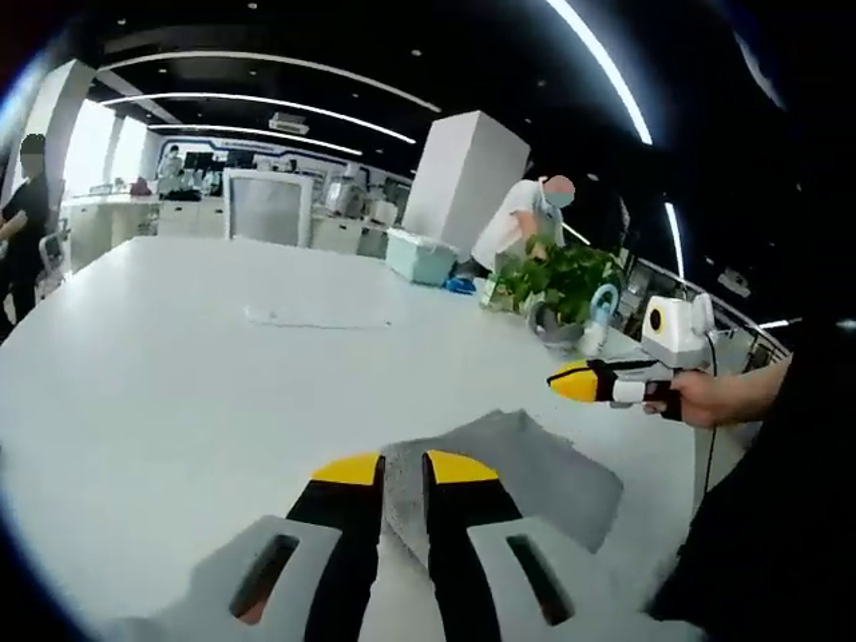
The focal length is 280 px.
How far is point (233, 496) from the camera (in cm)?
13.8
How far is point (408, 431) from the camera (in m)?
0.26
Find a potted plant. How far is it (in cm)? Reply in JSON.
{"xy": [555, 274], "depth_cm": 69.0}
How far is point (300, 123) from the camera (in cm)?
439.1
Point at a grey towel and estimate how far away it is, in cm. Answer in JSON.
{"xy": [528, 463], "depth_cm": 23.9}
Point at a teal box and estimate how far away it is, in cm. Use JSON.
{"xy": [423, 256], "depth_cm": 82.2}
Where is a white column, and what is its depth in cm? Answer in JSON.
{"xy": [462, 181], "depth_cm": 298.7}
